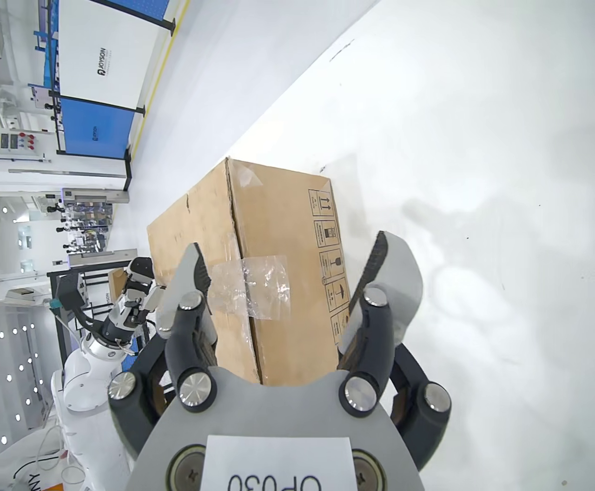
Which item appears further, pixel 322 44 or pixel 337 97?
pixel 322 44

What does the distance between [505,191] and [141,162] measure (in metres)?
4.458

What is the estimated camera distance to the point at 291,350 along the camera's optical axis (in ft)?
0.714

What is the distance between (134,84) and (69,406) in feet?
12.230

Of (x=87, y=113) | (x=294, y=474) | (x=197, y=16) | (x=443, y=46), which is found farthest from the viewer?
(x=87, y=113)

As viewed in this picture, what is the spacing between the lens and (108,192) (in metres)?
4.160

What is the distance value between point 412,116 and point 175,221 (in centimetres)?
32.3

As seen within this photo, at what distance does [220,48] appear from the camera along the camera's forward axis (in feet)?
5.315

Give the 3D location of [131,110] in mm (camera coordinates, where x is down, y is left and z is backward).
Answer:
(-1866, 2262, -3172)

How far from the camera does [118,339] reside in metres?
0.388

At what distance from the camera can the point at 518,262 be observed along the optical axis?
0.172 metres

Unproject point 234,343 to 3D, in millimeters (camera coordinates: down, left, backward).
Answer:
(104, 49, -214)

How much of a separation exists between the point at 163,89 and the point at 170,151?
2.644ft

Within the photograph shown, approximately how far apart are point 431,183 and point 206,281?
0.230 meters

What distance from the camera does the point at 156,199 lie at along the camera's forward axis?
3.155m

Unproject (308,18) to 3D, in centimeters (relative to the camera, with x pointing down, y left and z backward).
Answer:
(-108.2, -12.2, -102.7)

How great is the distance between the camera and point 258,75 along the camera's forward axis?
134.1cm

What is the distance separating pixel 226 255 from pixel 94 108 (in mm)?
4227

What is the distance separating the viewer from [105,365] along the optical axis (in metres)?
0.380

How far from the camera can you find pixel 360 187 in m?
0.275

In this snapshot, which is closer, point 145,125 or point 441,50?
point 441,50

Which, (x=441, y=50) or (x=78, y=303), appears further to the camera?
(x=78, y=303)

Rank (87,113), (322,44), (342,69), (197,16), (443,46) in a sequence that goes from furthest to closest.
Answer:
1. (87,113)
2. (197,16)
3. (322,44)
4. (342,69)
5. (443,46)
